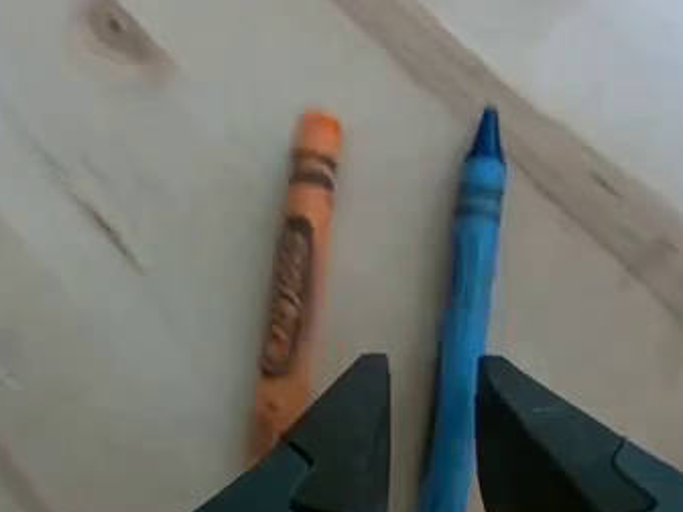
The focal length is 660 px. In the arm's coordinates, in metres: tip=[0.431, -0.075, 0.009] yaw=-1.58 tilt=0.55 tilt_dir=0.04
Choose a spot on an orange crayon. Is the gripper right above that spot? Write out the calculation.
Orange crayon: pixel (312, 183)
Spot straight below the gripper: (438, 394)
Gap right in the picture: about -0.023 m
Gap up in the picture: about 0.037 m
Picture right, in the arm's axes = (cos(yaw), sin(yaw)) = (cos(-1.58), sin(-1.58)) = (-0.009, -1.000)
Picture up, in the arm's axes = (-sin(yaw), cos(yaw)) = (1.000, -0.009)
Move = gap right * picture right + gap up * picture up = -0.023 * (-0.009, -1.000) + 0.037 * (1.000, -0.009) = (0.037, 0.023) m
Goal = tip + move = (0.431, -0.075) + (0.037, 0.023) = (0.468, -0.052) m
Length of the move = sqrt(0.037^2 + 0.023^2) = 0.044 m
Lined up (within 0.02 m)? 0.044 >= 0.02, so no
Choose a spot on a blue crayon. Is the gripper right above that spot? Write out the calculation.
Blue crayon: pixel (448, 480)
Spot straight below the gripper: (438, 394)
Gap right in the picture: about 0.001 m
Gap up in the picture: about -0.015 m
Picture right, in the arm's axes = (cos(yaw), sin(yaw)) = (cos(-1.58), sin(-1.58)) = (-0.009, -1.000)
Picture up, in the arm's axes = (-sin(yaw), cos(yaw)) = (1.000, -0.009)
Move = gap right * picture right + gap up * picture up = 0.001 * (-0.009, -1.000) + (-0.015) * (1.000, -0.009) = (-0.015, -0.001) m
Goal = tip + move = (0.431, -0.075) + (-0.015, -0.001) = (0.416, -0.076) m
Length of the move = sqrt((-0.015)^2 + (-0.001)^2) = 0.015 m
Lined up (within 0.02 m)? 0.015 < 0.02, so yes
